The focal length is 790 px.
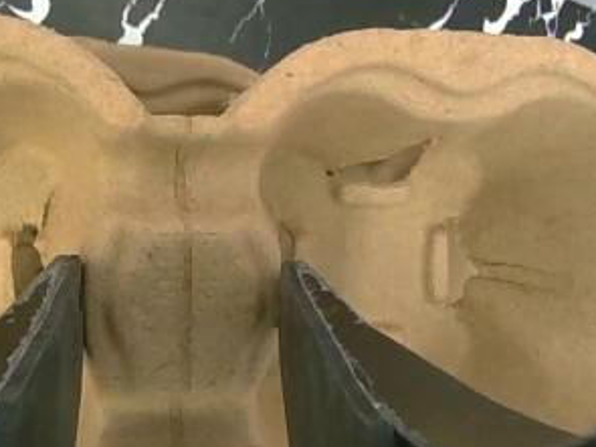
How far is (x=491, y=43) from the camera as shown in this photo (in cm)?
15.7

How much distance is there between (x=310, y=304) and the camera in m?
0.119

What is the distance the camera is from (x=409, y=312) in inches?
7.61

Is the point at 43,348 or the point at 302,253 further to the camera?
the point at 302,253

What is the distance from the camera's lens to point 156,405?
0.149 m

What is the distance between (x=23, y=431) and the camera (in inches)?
3.29

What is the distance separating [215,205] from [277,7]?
0.159 metres

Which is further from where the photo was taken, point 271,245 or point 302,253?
point 302,253

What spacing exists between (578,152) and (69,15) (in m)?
0.173

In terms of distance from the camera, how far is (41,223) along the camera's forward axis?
0.551 feet

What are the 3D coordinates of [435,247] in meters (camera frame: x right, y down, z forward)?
(0.032, 0.005, 0.195)

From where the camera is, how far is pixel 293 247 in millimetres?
182

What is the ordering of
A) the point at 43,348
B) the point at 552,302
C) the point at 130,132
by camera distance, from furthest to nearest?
1. the point at 552,302
2. the point at 130,132
3. the point at 43,348

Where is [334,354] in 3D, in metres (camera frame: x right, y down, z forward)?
(0.004, 0.016, 0.099)

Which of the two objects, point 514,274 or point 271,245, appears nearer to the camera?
point 271,245

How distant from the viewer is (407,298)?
0.193 metres

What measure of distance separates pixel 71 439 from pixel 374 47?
88 mm

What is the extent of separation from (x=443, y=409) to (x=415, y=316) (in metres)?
0.111

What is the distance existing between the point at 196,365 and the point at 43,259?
0.046 meters

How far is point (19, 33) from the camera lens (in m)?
0.133

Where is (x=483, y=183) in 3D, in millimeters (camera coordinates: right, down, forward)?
(42, -10, 188)

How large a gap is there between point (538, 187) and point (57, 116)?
104 mm

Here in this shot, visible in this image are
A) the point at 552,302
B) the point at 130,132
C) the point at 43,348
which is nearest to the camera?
the point at 43,348
